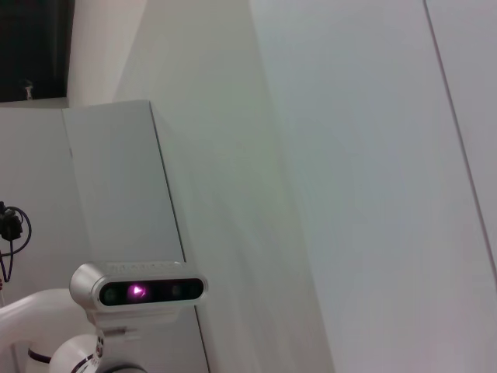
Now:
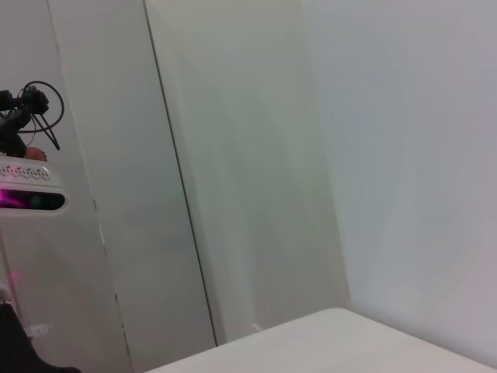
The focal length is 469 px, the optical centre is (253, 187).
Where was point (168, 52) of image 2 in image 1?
[173, 153]
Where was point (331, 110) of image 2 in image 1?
[312, 225]
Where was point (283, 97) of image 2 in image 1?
[276, 200]
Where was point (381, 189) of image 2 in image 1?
[359, 298]
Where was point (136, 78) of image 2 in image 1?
[143, 176]
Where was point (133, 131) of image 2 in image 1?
[140, 226]
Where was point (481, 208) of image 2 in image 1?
[439, 323]
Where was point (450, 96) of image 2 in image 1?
[403, 225]
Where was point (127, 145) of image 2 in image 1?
[135, 239]
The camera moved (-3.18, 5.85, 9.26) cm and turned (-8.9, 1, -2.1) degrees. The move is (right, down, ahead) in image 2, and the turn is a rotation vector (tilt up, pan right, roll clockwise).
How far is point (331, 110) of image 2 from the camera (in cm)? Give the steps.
Match in image 1: (312, 225)
Lens distortion: small
With the camera's turn undone = (312, 225) rotated by (8.9, -1, 2.1) degrees = (304, 154)
Parallax in y = 154 − 110 = 44 px
Pixels from centre = 154 − 187 = -33 px
Depth = (focal length × move down − pixels from centre × move ahead) ÷ parallax = (469 × 5.85 − (-33) × 9.26) ÷ 44 = (2743.65 − (-305.58)) ÷ 44 = 3049.23 ÷ 44 = 69.3 cm
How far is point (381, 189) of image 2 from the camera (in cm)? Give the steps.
Match in image 1: (359, 298)
Lens distortion: small
With the camera's turn undone = (359, 298) rotated by (8.9, -1, 2.1) degrees = (345, 226)
Parallax in y = 226 − 189 = 37 px
Pixels from centre = 226 − 187 = 39 px
Depth = (focal length × move down − pixels from centre × move ahead) ÷ parallax = (469 × 5.85 − 39 × 9.26) ÷ 37 = (2743.65 − 361.14) ÷ 37 = 2382.51 ÷ 37 = 64.4 cm
